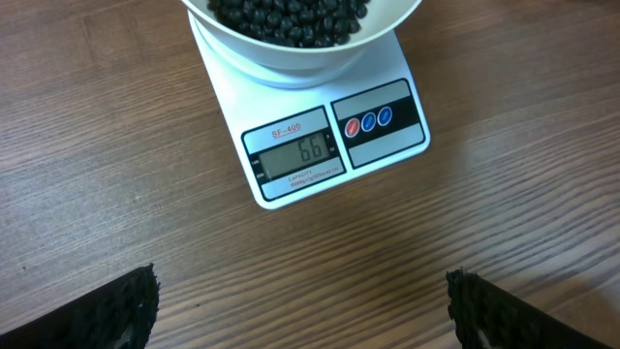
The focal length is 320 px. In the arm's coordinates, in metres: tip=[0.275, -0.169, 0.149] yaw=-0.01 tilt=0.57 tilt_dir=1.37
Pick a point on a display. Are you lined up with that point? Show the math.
Display: pixel (304, 151)
Going straight down, the gripper lands at: (285, 236)
Offset right in the picture ~ 0.013 m
Offset up in the picture ~ 0.065 m
Picture right, in the arm's axes = (cos(yaw), sin(yaw)) = (cos(-0.01), sin(-0.01)) = (1.000, -0.010)
Picture up, in the arm's axes = (-sin(yaw), cos(yaw)) = (0.010, 1.000)
Move = offset right * picture right + offset up * picture up = 0.013 * (1.000, -0.010) + 0.065 * (0.010, 1.000) = (0.014, 0.065) m
Target = tip + move = (0.275, -0.169) + (0.014, 0.065) = (0.289, -0.104) m
Length of the move = sqrt(0.014**2 + 0.065**2) = 0.066 m
Lined up (within 0.02 m)? 0.066 >= 0.02, so no
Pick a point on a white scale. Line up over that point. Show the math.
White scale: pixel (317, 135)
Going straight down, the gripper lands at: (285, 236)
Offset right in the picture ~ 0.022 m
Offset up in the picture ~ 0.078 m
Picture right, in the arm's axes = (cos(yaw), sin(yaw)) = (cos(-0.01), sin(-0.01)) = (1.000, -0.010)
Picture up, in the arm's axes = (-sin(yaw), cos(yaw)) = (0.010, 1.000)
Move = offset right * picture right + offset up * picture up = 0.022 * (1.000, -0.010) + 0.078 * (0.010, 1.000) = (0.023, 0.078) m
Target = tip + move = (0.275, -0.169) + (0.023, 0.078) = (0.298, -0.091) m
Length of the move = sqrt(0.023**2 + 0.078**2) = 0.081 m
Lined up before moving (within 0.02 m)? 0.081 >= 0.02, so no
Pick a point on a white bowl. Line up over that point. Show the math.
White bowl: pixel (239, 42)
Going straight down, the gripper lands at: (285, 236)
Offset right in the picture ~ -0.029 m
Offset up in the picture ~ 0.108 m
Picture right, in the arm's axes = (cos(yaw), sin(yaw)) = (cos(-0.01), sin(-0.01)) = (1.000, -0.010)
Picture up, in the arm's axes = (-sin(yaw), cos(yaw)) = (0.010, 1.000)
Move = offset right * picture right + offset up * picture up = -0.029 * (1.000, -0.010) + 0.108 * (0.010, 1.000) = (-0.028, 0.108) m
Target = tip + move = (0.275, -0.169) + (-0.028, 0.108) = (0.247, -0.061) m
Length of the move = sqrt((-0.028)**2 + 0.108**2) = 0.112 m
Lined up before moving (within 0.02 m)? 0.112 >= 0.02, so no
